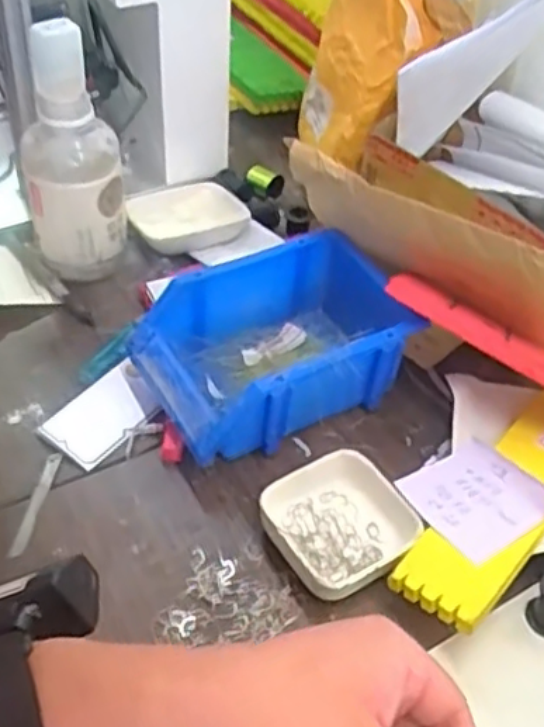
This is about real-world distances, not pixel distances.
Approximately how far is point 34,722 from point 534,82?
0.617 meters

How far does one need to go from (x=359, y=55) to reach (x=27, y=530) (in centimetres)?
42.9

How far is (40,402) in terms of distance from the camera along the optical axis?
0.598 m

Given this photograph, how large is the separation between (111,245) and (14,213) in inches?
5.65

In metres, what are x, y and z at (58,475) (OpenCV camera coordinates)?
(-0.144, 0.076, 0.549)

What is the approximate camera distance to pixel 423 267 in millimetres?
569

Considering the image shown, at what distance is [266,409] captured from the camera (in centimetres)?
52.1

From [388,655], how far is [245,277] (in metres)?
0.333

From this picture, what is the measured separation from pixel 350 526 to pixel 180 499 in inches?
4.43

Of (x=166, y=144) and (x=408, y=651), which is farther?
(x=166, y=144)

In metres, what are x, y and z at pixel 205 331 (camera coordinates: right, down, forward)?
(-0.049, -0.024, 0.604)

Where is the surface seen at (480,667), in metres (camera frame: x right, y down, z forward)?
(0.120, 0.176, 0.471)

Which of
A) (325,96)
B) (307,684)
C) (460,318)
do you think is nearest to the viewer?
(307,684)

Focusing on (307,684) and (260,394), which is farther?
(260,394)

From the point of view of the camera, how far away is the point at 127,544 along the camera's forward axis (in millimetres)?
518

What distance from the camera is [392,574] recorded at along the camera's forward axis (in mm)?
477

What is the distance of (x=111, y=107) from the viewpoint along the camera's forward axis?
2.513 feet

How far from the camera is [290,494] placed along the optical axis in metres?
0.527

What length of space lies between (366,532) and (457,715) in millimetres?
192

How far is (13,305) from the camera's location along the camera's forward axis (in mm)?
664

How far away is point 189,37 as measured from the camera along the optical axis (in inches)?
26.19

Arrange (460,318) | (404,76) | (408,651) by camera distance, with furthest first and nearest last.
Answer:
1. (460,318)
2. (404,76)
3. (408,651)
